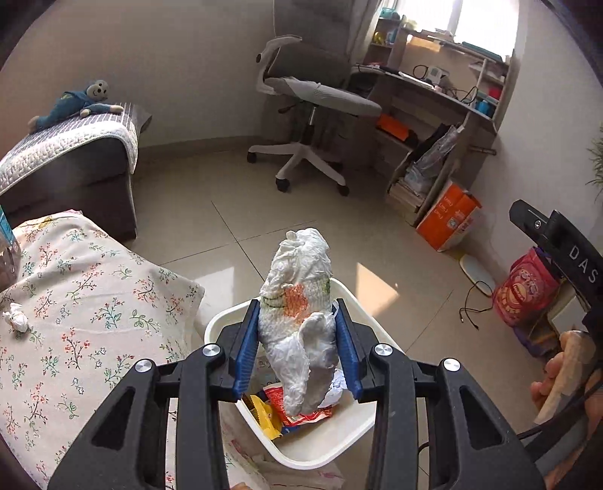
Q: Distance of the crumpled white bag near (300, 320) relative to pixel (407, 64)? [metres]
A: Roughly 1.811 metres.
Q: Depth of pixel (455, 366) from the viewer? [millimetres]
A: It's about 60 millimetres away.
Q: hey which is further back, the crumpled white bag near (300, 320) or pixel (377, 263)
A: Pixel (377, 263).
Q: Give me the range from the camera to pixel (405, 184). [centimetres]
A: It's about 111.3 centimetres away.
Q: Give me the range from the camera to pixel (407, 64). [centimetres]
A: About 108.9 centimetres from the camera.
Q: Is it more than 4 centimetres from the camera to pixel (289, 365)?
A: yes
